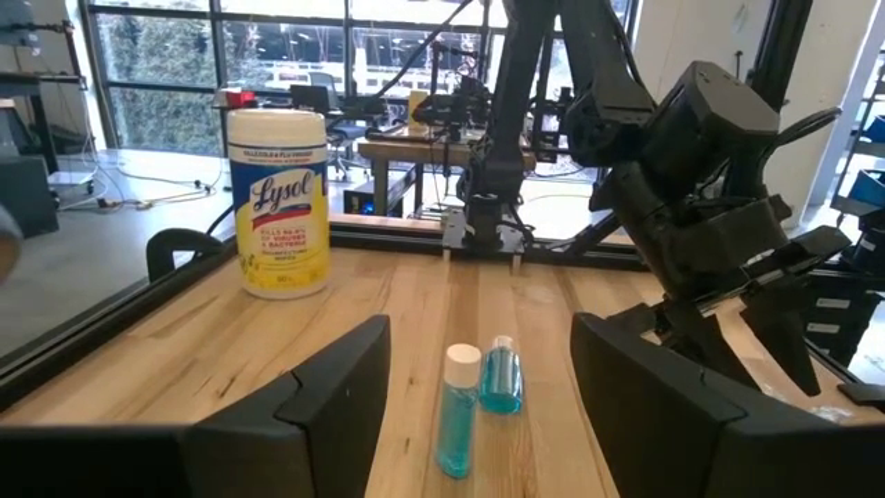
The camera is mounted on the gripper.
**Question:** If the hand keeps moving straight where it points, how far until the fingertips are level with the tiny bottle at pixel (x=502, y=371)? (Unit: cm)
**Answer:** 23.6 centimeters

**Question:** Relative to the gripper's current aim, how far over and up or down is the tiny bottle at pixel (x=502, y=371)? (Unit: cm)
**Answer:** 3.9 centimeters to the right, then 17.5 centimeters down

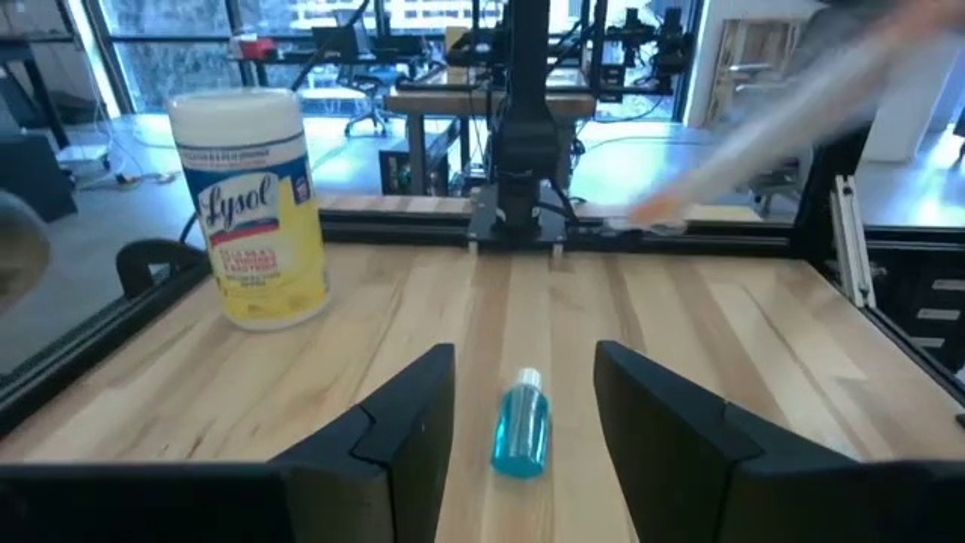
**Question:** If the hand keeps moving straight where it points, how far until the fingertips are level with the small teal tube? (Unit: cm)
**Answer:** 17.0 centimeters

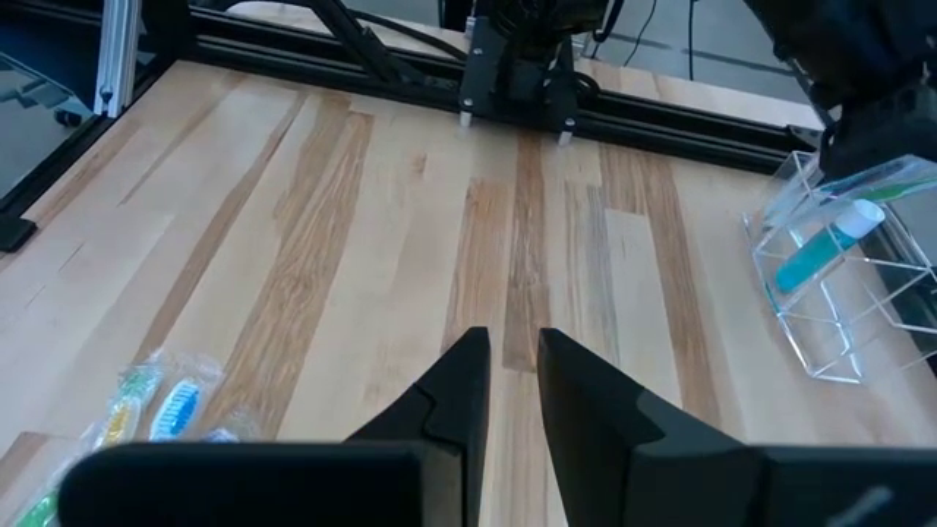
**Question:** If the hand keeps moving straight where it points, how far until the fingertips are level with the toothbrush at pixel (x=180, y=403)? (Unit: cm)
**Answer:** 11.2 centimeters

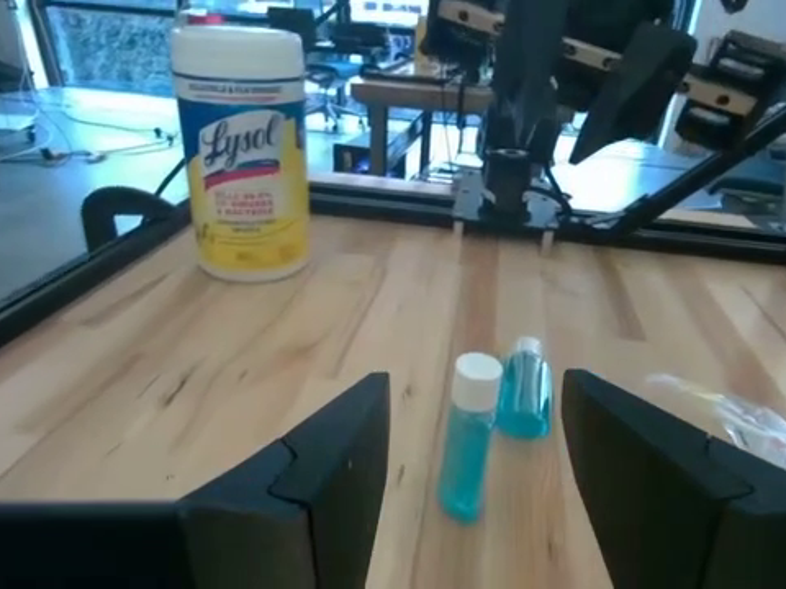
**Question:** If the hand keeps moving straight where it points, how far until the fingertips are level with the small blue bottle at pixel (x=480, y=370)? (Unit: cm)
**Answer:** 12.5 centimeters

